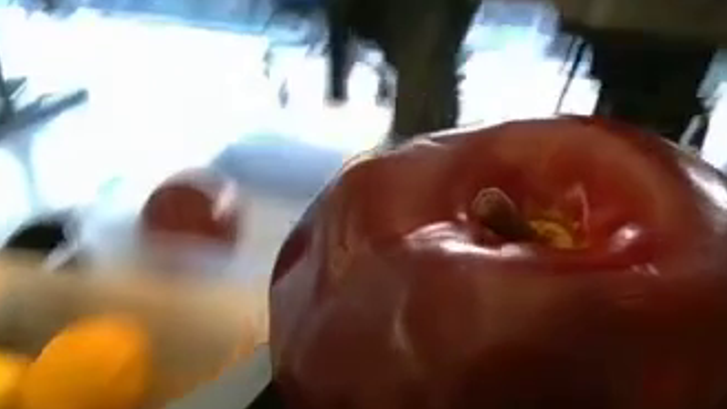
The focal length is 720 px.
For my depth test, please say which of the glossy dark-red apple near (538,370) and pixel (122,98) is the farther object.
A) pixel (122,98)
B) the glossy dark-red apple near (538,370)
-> A) pixel (122,98)
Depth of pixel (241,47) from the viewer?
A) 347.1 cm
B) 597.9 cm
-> A) 347.1 cm
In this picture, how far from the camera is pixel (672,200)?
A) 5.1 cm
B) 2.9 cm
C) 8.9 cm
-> C) 8.9 cm
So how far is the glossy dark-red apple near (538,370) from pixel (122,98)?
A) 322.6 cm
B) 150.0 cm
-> A) 322.6 cm
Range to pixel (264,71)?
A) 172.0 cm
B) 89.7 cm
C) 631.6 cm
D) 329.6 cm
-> D) 329.6 cm
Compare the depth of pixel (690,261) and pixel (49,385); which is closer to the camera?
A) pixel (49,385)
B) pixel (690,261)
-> B) pixel (690,261)
